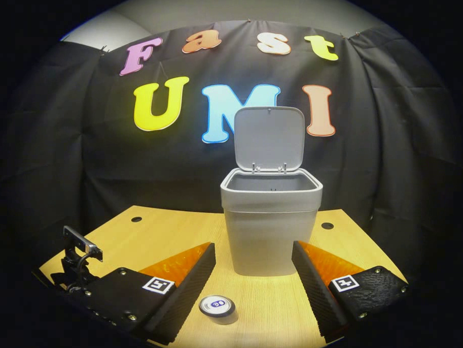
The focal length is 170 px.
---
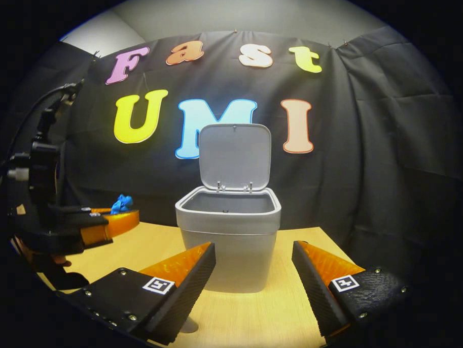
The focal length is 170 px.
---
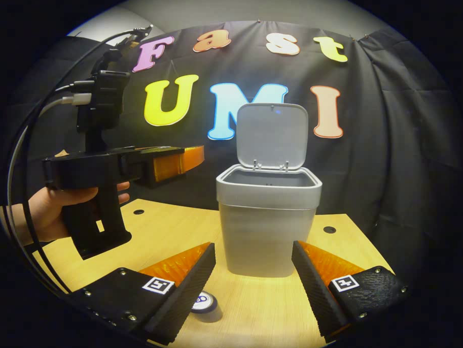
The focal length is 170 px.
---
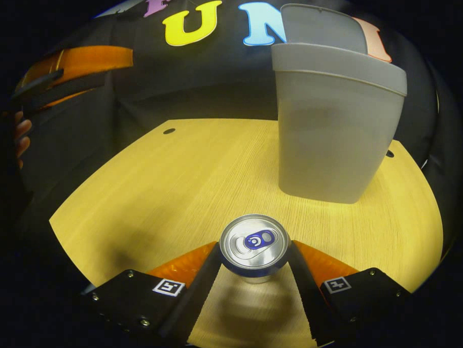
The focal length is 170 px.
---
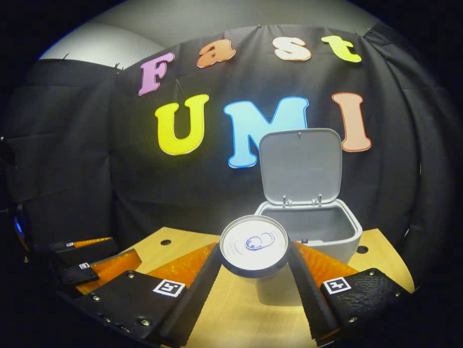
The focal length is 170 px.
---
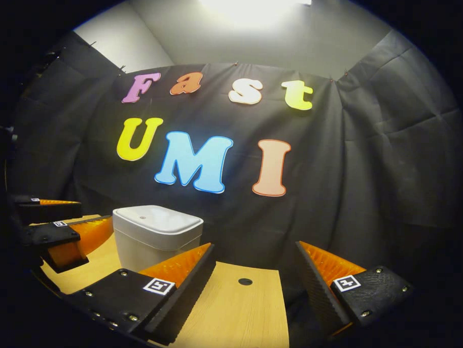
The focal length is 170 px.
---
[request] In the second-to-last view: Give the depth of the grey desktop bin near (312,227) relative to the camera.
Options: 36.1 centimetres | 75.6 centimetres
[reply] 36.1 centimetres
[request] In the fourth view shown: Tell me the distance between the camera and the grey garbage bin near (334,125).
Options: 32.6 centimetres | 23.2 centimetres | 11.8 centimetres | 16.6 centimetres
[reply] 16.6 centimetres
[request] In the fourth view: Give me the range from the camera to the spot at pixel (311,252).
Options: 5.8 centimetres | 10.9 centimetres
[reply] 10.9 centimetres
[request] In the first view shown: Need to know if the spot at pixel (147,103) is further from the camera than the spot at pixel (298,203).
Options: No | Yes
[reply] Yes
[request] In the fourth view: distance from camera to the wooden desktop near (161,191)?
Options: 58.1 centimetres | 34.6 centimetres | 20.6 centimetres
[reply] 34.6 centimetres
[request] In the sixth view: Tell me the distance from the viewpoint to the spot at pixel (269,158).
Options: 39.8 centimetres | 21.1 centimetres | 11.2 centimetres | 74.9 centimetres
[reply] 74.9 centimetres
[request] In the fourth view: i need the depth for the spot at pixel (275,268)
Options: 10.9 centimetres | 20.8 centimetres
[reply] 10.9 centimetres
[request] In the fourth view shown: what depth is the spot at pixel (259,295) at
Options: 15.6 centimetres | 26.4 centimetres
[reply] 15.6 centimetres
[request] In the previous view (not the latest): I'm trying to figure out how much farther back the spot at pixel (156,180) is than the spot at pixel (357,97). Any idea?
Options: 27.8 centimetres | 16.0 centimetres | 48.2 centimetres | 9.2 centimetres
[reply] 27.8 centimetres
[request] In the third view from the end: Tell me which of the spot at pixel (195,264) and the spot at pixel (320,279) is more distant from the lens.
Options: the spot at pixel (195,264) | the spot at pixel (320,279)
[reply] the spot at pixel (195,264)
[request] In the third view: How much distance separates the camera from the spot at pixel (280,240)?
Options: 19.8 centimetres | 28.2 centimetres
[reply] 28.2 centimetres
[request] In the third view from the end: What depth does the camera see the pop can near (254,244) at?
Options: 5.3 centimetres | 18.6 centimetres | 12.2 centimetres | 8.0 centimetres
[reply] 12.2 centimetres
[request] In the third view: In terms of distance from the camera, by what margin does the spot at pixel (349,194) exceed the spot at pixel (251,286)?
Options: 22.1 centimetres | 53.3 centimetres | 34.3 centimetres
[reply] 34.3 centimetres
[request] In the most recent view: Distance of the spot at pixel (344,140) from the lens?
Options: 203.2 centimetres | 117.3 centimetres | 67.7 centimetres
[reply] 67.7 centimetres
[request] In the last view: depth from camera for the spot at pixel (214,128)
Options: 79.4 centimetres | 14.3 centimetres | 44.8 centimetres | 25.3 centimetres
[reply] 79.4 centimetres
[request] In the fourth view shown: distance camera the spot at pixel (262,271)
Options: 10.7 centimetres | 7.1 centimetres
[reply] 10.7 centimetres
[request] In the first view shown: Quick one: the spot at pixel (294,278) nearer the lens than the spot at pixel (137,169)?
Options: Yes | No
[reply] Yes
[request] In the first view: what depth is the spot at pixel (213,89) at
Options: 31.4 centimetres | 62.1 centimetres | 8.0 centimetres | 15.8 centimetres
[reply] 62.1 centimetres
